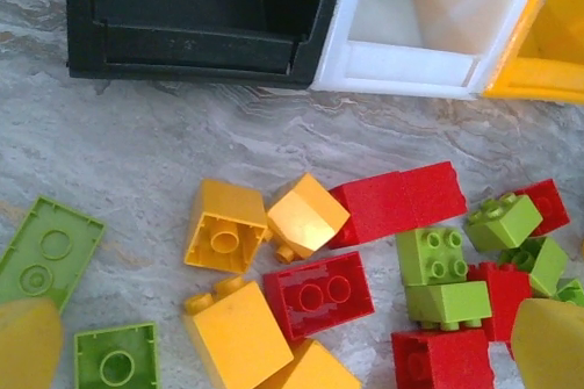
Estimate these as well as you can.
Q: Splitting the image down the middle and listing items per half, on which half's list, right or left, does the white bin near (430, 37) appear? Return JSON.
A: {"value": "right"}
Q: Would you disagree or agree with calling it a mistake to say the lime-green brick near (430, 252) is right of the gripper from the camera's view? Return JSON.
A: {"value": "disagree"}
